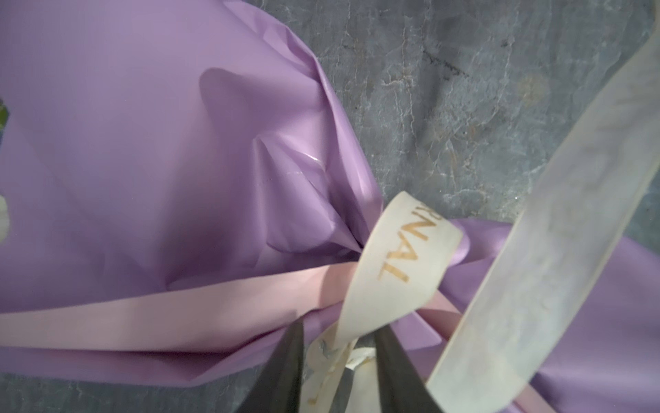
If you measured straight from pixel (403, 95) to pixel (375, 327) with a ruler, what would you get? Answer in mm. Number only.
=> 146
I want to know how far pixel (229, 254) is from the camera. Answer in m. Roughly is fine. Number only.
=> 0.12
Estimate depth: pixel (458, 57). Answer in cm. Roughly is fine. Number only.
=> 16
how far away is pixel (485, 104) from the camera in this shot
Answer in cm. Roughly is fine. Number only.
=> 16
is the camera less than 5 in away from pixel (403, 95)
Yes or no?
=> No.
